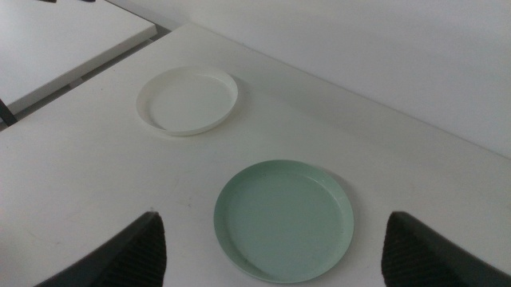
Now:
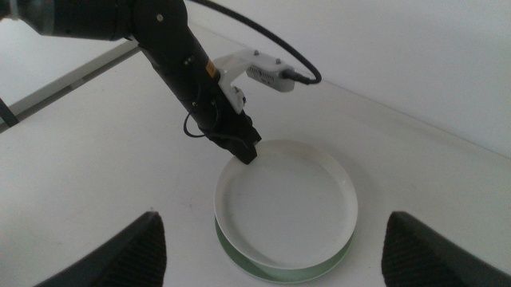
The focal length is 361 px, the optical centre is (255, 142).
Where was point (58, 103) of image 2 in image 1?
[57, 102]
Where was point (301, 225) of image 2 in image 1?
[300, 225]
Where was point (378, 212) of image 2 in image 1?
[376, 212]
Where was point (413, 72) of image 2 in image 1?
[412, 72]
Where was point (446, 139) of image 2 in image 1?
[445, 139]
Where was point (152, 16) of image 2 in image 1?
moved
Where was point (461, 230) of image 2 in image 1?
[459, 231]
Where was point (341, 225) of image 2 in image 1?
[340, 225]
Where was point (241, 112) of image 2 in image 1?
moved
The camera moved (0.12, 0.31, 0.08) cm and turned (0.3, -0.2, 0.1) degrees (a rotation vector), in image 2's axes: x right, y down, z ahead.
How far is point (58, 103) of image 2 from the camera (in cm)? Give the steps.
In image 1: (57, 102)
Lens distortion: small
Corrected for the turn = (57, 102) rotated by (-0.3, 0.2, -0.1) degrees = (59, 104)
Shift in x = 59 - 58 = 1 px, too small to triangulate
Depth ≈ 69.0 cm
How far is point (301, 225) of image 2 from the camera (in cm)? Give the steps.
In image 1: (300, 225)
Lens distortion: small
Corrected for the turn = (300, 225) rotated by (-0.3, 0.2, -0.1) degrees = (301, 227)
Shift in y = 227 - 225 = 2 px, too small to triangulate
Depth ≈ 49.1 cm
